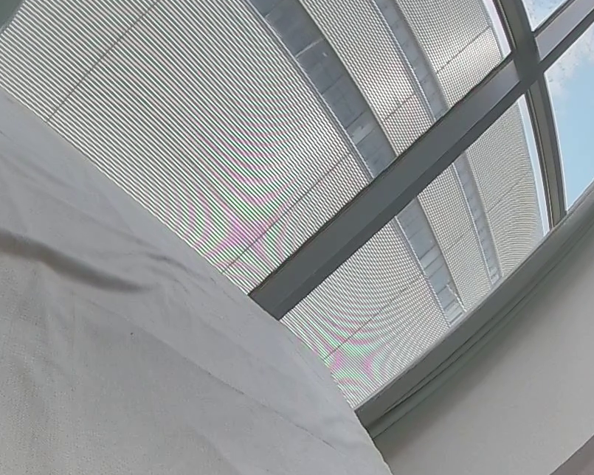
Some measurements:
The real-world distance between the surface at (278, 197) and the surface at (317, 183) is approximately sixteen centimetres.
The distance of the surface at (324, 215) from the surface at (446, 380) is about one hundred twenty centimetres.
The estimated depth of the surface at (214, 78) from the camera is one hundred eleven centimetres.
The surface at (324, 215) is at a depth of one hundred fifty-three centimetres.
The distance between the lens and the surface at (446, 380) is one hundred ninety-eight centimetres.
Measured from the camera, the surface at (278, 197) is one hundred forty centimetres away.
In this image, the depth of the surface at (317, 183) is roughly one hundred forty-five centimetres.
